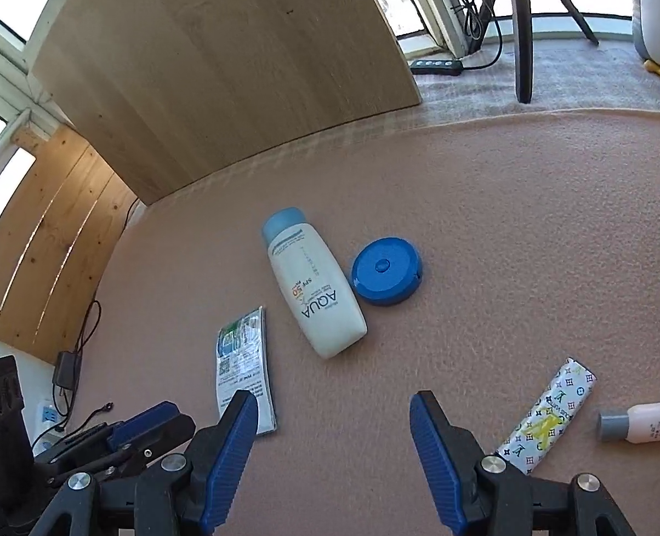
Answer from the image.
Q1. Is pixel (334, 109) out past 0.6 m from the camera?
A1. no

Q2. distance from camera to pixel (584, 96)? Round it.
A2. 0.23 m

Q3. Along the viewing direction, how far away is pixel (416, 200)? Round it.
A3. 0.26 m

